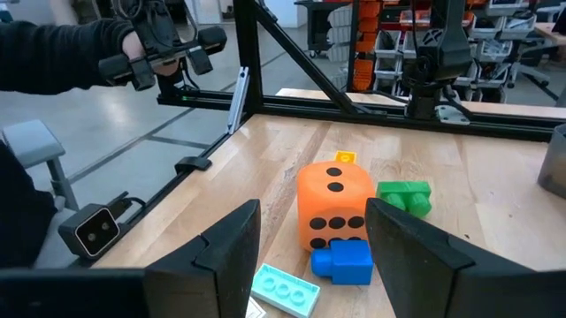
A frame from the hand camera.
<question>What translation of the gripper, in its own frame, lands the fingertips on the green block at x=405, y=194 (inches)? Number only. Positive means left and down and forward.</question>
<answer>-5.5, 4.3, 8.8</answer>
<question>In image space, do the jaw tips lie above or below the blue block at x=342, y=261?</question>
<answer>above</answer>
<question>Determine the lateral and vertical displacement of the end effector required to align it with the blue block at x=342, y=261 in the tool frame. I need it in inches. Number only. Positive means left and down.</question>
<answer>-1.8, 5.3</answer>
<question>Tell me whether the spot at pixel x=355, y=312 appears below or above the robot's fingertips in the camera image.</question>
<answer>below</answer>
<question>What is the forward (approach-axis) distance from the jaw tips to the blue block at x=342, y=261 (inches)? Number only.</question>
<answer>5.0</answer>
